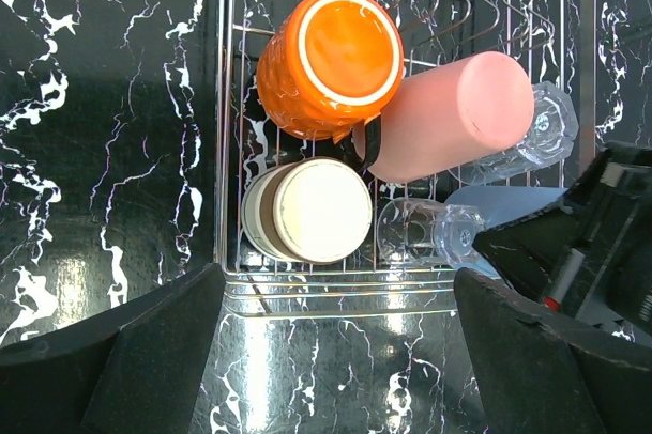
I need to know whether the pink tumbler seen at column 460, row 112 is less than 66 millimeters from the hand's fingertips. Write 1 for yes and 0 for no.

0

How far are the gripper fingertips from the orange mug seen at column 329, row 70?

roughly 160 millimeters

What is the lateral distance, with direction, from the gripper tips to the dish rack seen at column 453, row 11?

right by 114 millimeters

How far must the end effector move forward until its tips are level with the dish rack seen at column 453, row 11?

roughly 369 millimeters

